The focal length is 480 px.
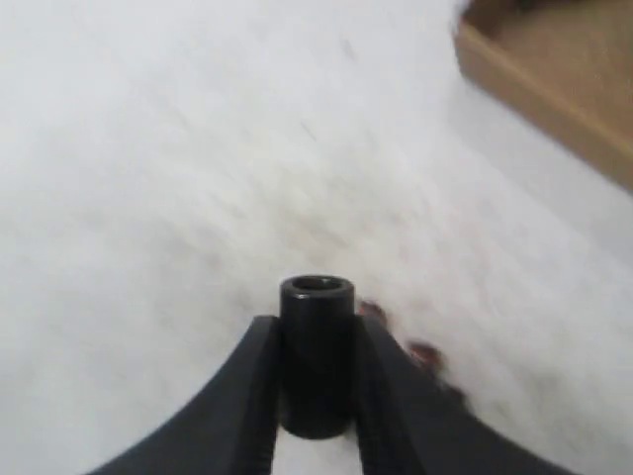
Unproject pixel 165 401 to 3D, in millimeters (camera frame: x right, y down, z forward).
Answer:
(-82, 101, 263)

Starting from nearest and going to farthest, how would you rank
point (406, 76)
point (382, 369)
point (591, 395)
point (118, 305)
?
point (382, 369)
point (591, 395)
point (406, 76)
point (118, 305)

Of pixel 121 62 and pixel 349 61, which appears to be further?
pixel 121 62

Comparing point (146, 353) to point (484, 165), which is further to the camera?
point (146, 353)

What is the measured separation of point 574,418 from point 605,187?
0.343 ft

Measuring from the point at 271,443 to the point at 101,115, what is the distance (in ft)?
0.82

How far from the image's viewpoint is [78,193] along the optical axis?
29.0 centimetres

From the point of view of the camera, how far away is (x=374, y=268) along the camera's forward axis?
0.25m

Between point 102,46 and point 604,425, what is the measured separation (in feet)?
1.08

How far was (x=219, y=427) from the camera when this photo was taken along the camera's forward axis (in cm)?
7.1

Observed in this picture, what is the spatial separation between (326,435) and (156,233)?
0.20 meters

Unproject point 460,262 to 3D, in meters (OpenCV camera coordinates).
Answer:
(0.070, 0.023, 0.236)

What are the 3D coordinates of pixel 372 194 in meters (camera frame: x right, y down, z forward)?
(0.029, -0.010, 0.250)

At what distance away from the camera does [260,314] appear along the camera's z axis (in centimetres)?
25.7

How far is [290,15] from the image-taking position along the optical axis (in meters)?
0.27

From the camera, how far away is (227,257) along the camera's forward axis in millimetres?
265

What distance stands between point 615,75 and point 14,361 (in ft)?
1.18

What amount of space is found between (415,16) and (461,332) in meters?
0.16

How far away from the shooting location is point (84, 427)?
0.27 metres

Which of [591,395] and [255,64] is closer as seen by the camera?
[591,395]

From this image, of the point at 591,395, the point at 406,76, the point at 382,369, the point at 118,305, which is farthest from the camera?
the point at 118,305

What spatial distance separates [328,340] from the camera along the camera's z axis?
0.346 ft

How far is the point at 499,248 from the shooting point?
0.764 ft
